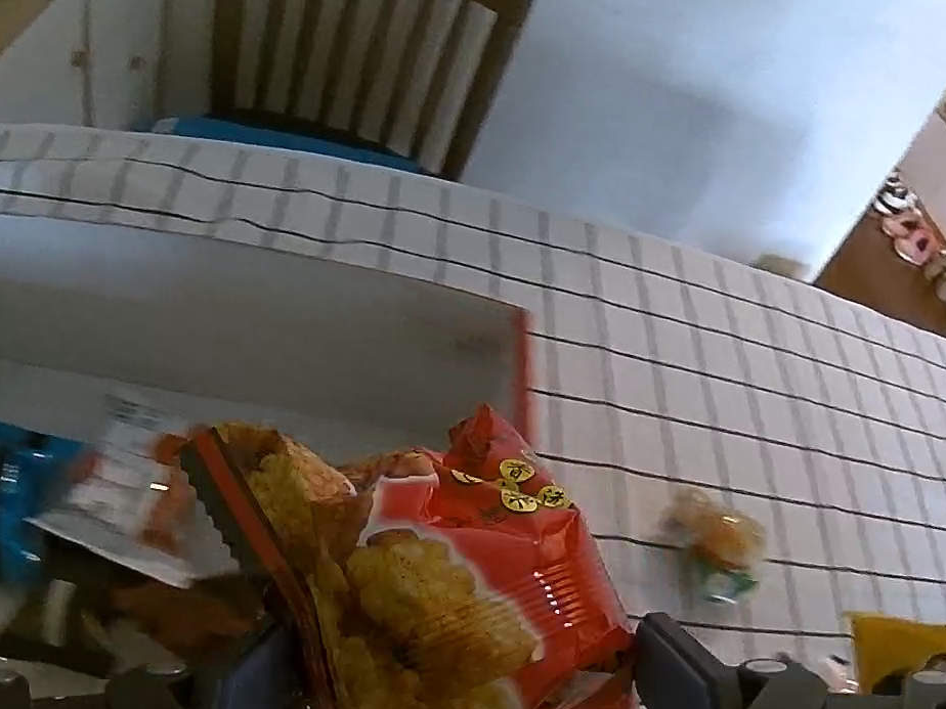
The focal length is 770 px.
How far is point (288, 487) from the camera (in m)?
0.14
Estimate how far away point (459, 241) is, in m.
0.50
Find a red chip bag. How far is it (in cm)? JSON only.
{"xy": [448, 591], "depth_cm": 12.1}
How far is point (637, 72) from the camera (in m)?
1.05
